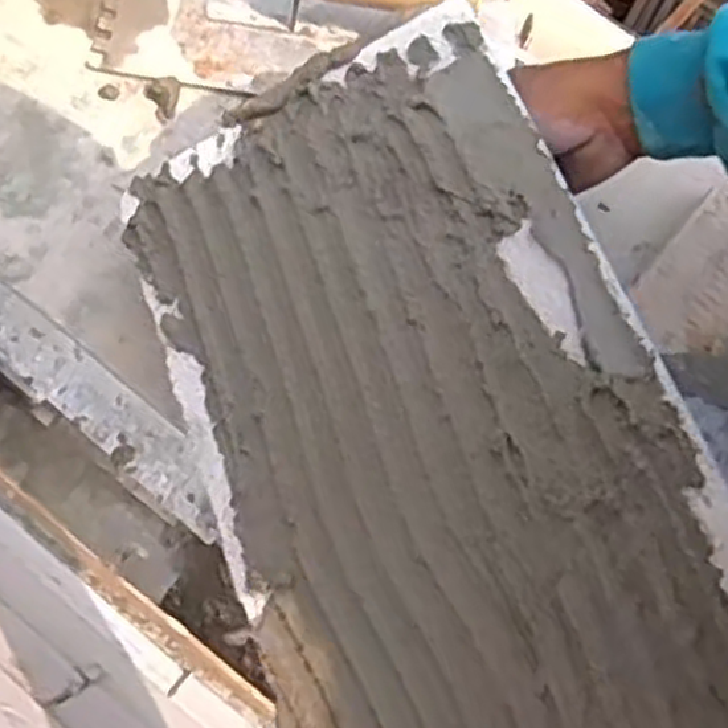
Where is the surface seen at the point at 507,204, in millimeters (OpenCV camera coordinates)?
(61, -69, 419)

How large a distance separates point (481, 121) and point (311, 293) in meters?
0.106

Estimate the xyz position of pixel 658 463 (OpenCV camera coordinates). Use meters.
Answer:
(0.110, 0.036, 0.377)

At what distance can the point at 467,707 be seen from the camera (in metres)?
0.378

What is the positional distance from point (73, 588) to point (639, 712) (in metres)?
1.049

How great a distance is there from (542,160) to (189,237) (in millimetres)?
168

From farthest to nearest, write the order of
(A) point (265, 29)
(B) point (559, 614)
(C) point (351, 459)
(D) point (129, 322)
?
(A) point (265, 29), (D) point (129, 322), (C) point (351, 459), (B) point (559, 614)

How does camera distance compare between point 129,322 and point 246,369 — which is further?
point 129,322

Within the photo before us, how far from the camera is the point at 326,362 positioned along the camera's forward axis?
42.8 cm

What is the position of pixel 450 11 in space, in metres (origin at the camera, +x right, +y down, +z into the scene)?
(0.040, -0.164, 0.450)

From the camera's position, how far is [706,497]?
371 mm

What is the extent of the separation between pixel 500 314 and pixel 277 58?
0.275 meters

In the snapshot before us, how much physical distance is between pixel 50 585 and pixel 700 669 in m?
1.015

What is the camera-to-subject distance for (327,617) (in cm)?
40.5

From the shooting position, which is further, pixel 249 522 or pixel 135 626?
pixel 135 626

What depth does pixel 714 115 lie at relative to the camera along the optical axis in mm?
460

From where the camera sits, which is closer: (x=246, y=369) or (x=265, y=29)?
(x=246, y=369)

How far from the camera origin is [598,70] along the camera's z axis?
1.634 ft

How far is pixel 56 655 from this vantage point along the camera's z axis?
974 millimetres

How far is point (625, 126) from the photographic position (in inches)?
19.55

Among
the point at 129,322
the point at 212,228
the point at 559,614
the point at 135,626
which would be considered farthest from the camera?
the point at 135,626

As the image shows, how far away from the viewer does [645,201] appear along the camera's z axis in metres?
0.613

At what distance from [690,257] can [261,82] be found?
0.910 feet
